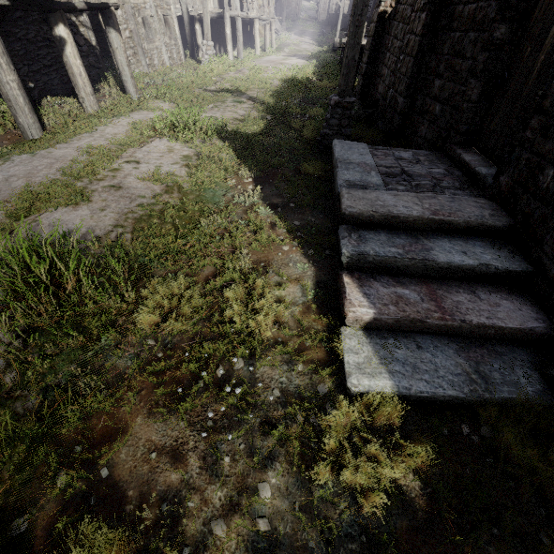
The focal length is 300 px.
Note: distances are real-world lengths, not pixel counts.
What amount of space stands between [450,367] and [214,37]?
27.5 metres

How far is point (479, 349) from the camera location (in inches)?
131

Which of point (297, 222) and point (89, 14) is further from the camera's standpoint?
point (89, 14)

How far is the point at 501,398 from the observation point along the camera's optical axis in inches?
112

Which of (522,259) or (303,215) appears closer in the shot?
(522,259)

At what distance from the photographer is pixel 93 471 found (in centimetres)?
243

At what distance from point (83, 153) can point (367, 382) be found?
674cm

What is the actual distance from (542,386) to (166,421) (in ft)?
12.1

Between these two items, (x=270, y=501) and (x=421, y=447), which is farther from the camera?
(x=421, y=447)

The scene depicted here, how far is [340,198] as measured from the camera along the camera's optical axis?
4.47 m

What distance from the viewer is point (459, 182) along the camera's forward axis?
5.18 metres

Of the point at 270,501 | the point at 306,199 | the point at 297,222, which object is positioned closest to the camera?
the point at 270,501

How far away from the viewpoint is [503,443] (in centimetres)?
265

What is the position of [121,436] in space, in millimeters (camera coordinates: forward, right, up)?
(2618, -1338, -1363)

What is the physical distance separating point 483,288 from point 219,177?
4.78 metres

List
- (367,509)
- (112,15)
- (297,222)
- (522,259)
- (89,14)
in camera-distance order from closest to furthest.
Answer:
(367,509) → (522,259) → (297,222) → (112,15) → (89,14)

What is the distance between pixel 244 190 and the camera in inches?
231

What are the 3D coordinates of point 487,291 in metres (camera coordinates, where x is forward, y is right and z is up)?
(3.70, 2.59, -0.18)

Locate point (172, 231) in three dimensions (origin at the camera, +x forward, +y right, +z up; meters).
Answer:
(4.41, -1.56, 0.69)

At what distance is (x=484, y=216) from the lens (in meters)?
4.13

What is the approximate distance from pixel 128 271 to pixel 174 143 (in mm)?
4375

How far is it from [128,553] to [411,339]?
3.00 metres

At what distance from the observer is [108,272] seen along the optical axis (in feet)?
11.5
